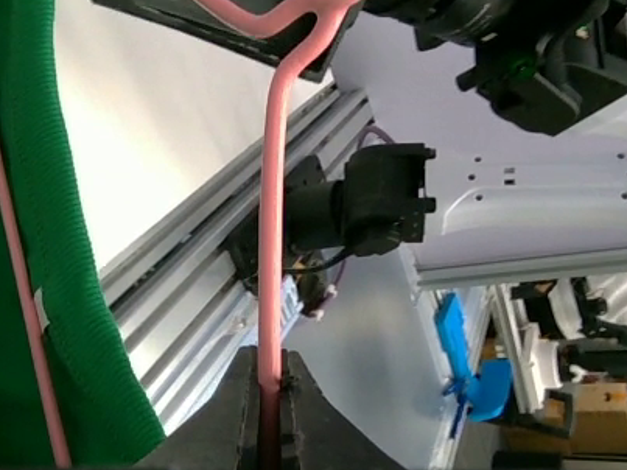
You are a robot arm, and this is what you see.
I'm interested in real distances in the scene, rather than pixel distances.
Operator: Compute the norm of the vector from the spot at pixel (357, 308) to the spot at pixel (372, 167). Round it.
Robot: About 10 in, straight-line.
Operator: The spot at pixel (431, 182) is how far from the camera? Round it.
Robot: Roughly 20 in from the viewpoint.
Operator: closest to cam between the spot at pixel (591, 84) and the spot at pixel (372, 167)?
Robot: The spot at pixel (591, 84).
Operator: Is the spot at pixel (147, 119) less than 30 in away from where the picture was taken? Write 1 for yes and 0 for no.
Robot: 1
